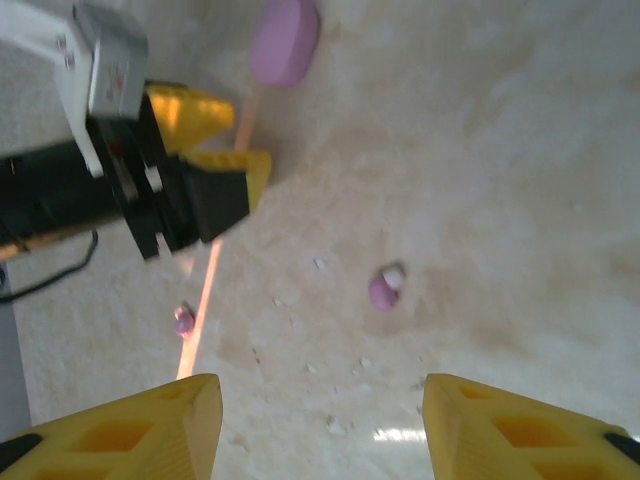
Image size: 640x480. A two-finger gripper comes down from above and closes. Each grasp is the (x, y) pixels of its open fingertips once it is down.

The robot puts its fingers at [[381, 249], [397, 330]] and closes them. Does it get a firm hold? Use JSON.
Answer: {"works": true}

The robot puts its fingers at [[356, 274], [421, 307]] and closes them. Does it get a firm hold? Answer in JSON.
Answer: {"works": true}

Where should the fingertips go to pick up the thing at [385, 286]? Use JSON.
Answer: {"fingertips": [[360, 277], [417, 298]]}

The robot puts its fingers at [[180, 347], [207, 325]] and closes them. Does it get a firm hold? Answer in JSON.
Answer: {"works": false, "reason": "slips"}

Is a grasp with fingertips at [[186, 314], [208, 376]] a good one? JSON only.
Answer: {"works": false, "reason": "finger_hits_object"}

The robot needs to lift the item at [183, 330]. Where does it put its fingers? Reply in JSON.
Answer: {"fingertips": [[177, 290], [197, 350]]}

